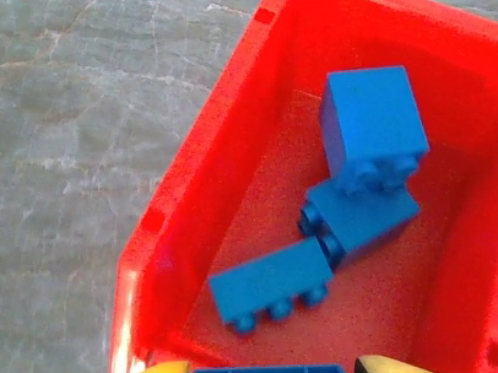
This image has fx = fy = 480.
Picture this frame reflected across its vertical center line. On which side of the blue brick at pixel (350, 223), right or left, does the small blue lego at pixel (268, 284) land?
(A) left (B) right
B
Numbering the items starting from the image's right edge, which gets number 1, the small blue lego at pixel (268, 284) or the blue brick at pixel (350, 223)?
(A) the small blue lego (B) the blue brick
B
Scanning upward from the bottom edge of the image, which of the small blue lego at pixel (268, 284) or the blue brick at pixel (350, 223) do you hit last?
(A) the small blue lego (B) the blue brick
B
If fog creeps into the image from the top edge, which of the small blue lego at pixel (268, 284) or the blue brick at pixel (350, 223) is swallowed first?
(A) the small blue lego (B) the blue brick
B
